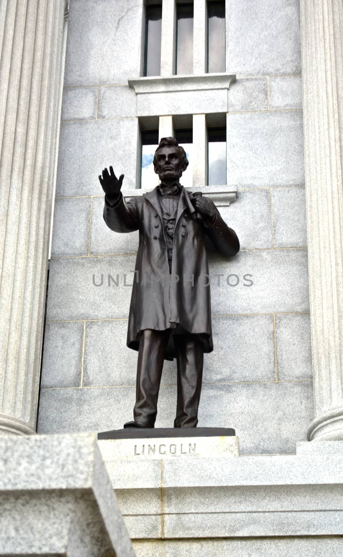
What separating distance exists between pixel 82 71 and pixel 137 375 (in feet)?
15.7

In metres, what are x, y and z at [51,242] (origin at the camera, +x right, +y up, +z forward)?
(-1.48, 0.44, 10.67)

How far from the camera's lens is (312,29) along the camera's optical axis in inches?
419

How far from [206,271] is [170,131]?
2.52 m

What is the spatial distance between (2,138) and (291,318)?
3.88 metres

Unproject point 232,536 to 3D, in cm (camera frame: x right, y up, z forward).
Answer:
(50, -212, 712)

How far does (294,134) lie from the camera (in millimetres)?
10836

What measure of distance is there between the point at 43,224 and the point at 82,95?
238 centimetres

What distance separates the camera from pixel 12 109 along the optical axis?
10.1 metres

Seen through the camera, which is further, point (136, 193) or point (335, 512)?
point (136, 193)

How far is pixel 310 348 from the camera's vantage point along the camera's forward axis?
9617 millimetres

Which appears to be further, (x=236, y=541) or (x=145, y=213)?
(x=145, y=213)

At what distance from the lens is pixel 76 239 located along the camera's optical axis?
10586 mm

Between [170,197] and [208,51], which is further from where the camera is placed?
[208,51]

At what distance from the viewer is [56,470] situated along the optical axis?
12.2 feet

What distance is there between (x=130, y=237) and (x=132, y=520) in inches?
160

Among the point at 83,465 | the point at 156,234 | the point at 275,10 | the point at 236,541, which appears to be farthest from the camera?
the point at 275,10

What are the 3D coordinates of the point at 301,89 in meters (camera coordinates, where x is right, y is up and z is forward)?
(1.66, 2.42, 11.06)

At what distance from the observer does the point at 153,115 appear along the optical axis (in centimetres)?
1116

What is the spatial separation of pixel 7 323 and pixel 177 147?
106 inches

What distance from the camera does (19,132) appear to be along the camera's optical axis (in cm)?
1003

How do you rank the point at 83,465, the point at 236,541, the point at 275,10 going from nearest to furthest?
the point at 83,465
the point at 236,541
the point at 275,10

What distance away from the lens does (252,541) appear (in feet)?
23.3
